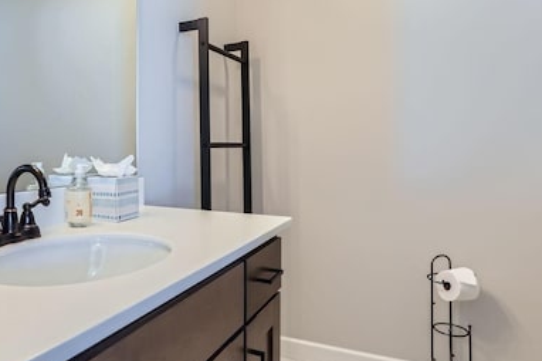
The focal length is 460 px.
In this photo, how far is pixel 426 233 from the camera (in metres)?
2.18

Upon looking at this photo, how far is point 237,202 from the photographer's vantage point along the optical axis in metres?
2.43

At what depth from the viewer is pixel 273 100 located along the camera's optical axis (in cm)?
234

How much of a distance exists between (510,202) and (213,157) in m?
1.27

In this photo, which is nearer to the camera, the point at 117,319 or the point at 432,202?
the point at 117,319

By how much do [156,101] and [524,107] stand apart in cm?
146

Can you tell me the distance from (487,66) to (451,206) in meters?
0.60

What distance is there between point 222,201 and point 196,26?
91cm

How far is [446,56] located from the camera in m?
2.07

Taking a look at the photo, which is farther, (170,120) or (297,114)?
(297,114)

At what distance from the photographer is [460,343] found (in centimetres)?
216

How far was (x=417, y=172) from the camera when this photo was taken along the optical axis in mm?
2162

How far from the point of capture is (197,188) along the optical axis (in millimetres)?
2068

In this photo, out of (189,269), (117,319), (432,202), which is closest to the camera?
(117,319)

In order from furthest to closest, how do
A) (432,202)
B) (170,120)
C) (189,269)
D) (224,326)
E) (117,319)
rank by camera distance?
(432,202) → (170,120) → (224,326) → (189,269) → (117,319)

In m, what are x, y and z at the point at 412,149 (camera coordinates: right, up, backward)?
(0.61, 0.14, -2.16)

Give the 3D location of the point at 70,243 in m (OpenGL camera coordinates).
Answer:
(-0.49, -0.15, -1.08)

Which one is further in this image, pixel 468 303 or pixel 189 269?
pixel 468 303

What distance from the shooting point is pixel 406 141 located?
2158mm

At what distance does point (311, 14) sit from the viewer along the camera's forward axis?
2242 millimetres

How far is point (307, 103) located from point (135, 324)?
1751 mm

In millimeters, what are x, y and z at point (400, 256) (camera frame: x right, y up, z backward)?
(561, -329, -2219)

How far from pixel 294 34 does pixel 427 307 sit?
1378mm
